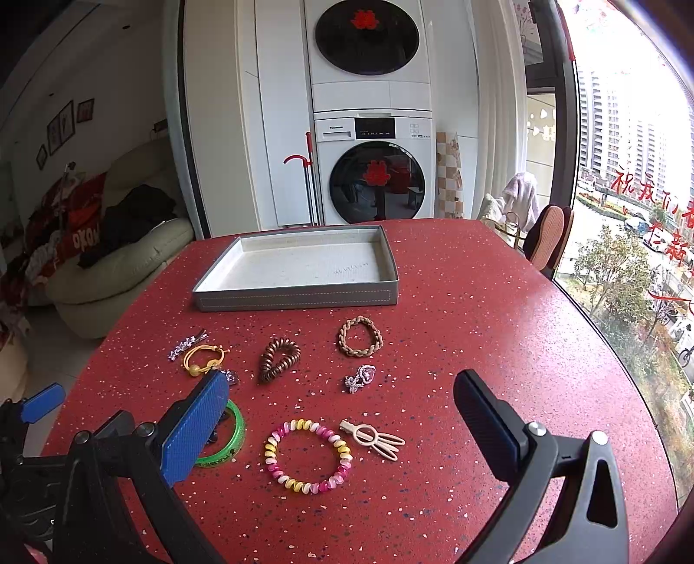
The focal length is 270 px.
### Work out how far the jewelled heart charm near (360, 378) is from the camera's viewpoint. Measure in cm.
The jewelled heart charm near (360, 378) sits about 24.3 cm away.

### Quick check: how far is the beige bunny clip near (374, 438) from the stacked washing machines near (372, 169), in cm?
128.7 cm

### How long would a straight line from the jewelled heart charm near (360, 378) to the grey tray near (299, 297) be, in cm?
My estimate is 14.5 cm.

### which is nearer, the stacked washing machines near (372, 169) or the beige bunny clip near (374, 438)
It looks like the beige bunny clip is nearer.

